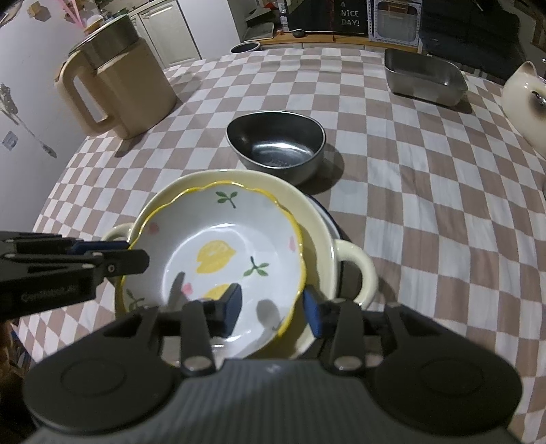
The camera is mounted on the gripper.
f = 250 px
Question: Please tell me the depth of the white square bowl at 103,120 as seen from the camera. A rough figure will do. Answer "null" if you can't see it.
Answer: null

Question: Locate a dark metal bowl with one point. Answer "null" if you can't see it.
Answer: 276,149

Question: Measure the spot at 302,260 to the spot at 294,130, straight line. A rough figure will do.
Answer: about 7 inches

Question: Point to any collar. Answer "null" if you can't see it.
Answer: null

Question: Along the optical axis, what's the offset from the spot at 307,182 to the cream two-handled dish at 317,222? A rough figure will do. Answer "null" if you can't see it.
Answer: about -4 inches

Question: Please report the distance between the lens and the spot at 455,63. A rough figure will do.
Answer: about 39 inches

